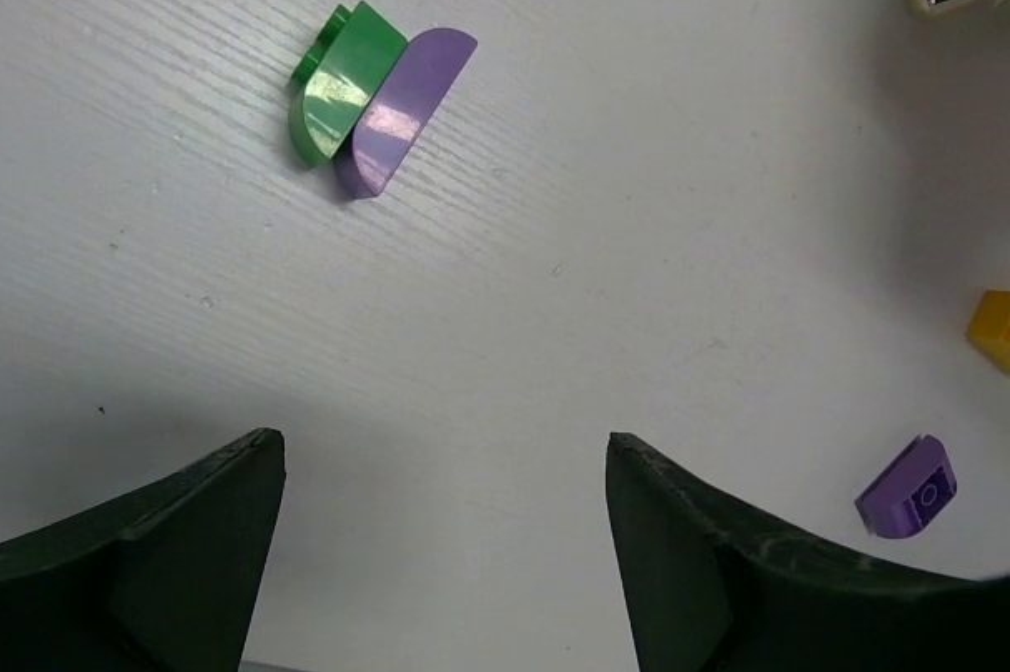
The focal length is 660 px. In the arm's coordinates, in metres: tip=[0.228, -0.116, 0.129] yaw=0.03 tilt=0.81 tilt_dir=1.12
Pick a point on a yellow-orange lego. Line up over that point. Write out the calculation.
Yellow-orange lego: pixel (989, 328)
Going straight down, the gripper lands at: (324, 364)
Offset right in the picture ≈ 0.398 m
Offset up in the picture ≈ -0.005 m (measured parallel to the ground, though from here the point appears above the landing spot)
Picture right, in the arm's axes = (cos(yaw), sin(yaw)) = (cos(0.03), sin(0.03)) = (1.000, 0.030)
Picture up, in the arm's axes = (-sin(yaw), cos(yaw)) = (-0.030, 1.000)
Move = offset right * picture right + offset up * picture up = 0.398 * (1.000, 0.030) + (-0.005) * (-0.030, 1.000) = (0.398, 0.007) m
New position = tip + move = (0.228, -0.116) + (0.398, 0.007) = (0.626, -0.109) m
Distance to move = sqrt(0.398^2 + 0.007^2) = 0.398 m
Already lined up (within 0.02 m)? 0.398 >= 0.02, so no
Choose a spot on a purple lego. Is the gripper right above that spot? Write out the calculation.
Purple lego: pixel (915, 486)
Going straight down, the gripper lands at: (324, 364)
Offset right in the picture ≈ 0.336 m
Offset up in the picture ≈ -0.095 m
Picture right, in the arm's axes = (cos(yaw), sin(yaw)) = (cos(0.03), sin(0.03)) = (1.000, 0.030)
Picture up, in the arm's axes = (-sin(yaw), cos(yaw)) = (-0.030, 1.000)
Move = offset right * picture right + offset up * picture up = 0.336 * (1.000, 0.030) + (-0.095) * (-0.030, 1.000) = (0.339, -0.085) m
New position = tip + move = (0.228, -0.116) + (0.339, -0.085) = (0.567, -0.201) m
Distance to move = sqrt(0.339^2 + (-0.085)^2) = 0.349 m
Lined up (within 0.02 m)? 0.349 >= 0.02, so no
